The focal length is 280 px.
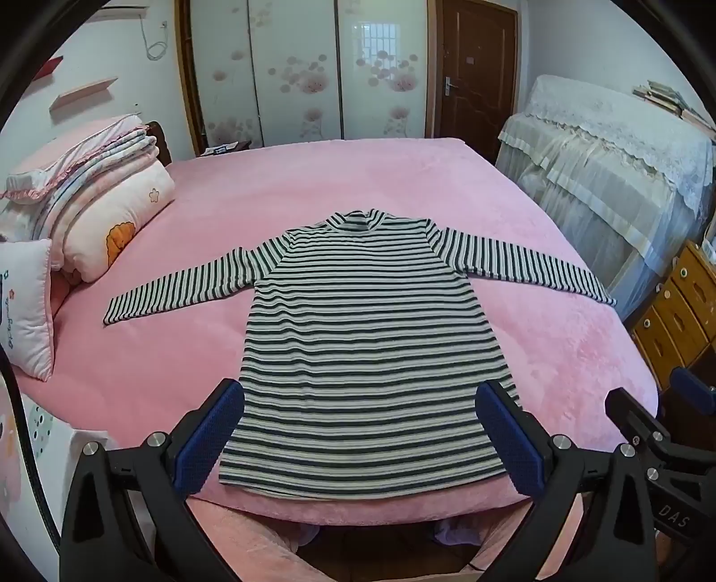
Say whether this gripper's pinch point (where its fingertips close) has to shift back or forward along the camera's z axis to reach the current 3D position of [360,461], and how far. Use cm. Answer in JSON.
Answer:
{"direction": "forward", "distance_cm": 18.2}

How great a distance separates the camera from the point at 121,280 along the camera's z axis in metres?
0.593

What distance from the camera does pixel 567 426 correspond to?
301 millimetres

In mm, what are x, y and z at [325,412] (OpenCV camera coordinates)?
(-43, 150, 359)

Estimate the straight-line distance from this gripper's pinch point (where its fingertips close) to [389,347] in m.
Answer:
0.301

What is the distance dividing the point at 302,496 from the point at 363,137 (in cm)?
236.7

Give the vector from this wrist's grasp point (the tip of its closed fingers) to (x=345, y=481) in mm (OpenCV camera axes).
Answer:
(-14, 190, 166)

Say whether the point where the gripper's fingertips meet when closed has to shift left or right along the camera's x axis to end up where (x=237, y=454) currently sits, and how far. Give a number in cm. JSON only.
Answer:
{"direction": "left", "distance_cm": 16.5}

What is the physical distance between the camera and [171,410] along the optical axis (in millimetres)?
353

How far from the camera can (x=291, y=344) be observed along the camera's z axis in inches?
16.95

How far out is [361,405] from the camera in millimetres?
363

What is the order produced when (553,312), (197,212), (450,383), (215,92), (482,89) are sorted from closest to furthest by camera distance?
(450,383) < (553,312) < (197,212) < (215,92) < (482,89)

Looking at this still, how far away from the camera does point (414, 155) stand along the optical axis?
45.77 inches

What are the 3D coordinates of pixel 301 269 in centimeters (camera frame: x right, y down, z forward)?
(-11.5, -7.1, 56.1)

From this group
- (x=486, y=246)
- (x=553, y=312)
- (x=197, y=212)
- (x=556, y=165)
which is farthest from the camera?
(x=556, y=165)

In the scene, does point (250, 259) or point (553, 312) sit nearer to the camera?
point (553, 312)

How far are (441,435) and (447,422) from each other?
0.068 feet

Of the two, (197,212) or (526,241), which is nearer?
(526,241)

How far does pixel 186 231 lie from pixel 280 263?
455mm

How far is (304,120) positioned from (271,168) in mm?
1151

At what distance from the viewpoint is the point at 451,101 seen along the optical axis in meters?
2.135

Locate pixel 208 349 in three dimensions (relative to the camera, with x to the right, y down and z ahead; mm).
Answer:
(-264, 82, 436)

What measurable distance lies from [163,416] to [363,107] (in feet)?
7.591

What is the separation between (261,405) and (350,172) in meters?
0.929

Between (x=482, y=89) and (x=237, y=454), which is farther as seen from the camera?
(x=482, y=89)

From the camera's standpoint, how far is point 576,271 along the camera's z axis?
533 millimetres

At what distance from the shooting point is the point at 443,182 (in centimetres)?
89.1
